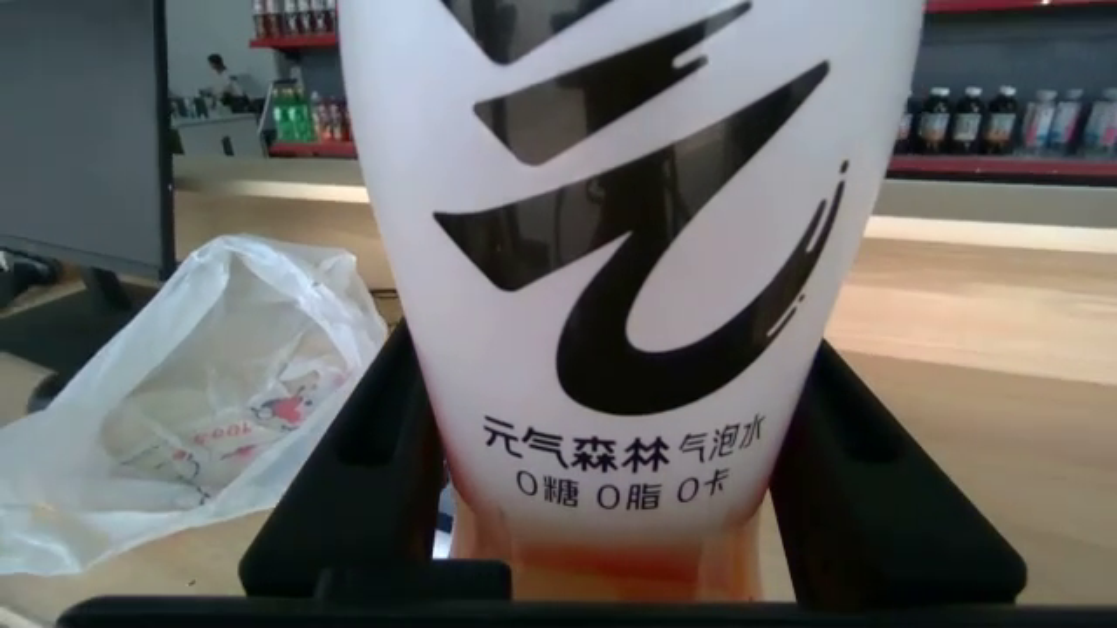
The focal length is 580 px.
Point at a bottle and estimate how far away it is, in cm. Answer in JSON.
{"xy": [971, 107], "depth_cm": 154.0}
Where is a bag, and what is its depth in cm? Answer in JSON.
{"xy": [164, 450], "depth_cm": 48.8}
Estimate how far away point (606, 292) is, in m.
0.062
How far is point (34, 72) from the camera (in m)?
0.629
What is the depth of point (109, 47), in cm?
55.5
